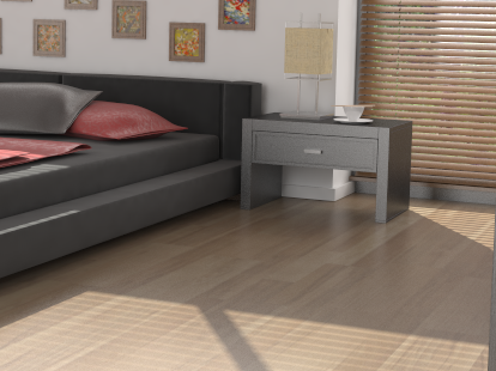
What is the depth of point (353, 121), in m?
4.83
